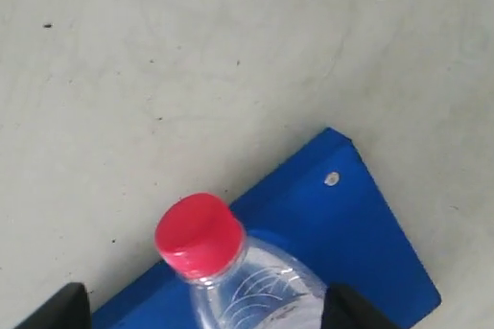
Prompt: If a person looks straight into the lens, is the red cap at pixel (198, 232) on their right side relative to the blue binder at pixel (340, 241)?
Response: yes

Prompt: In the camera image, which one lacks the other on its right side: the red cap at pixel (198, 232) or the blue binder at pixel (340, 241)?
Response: the blue binder

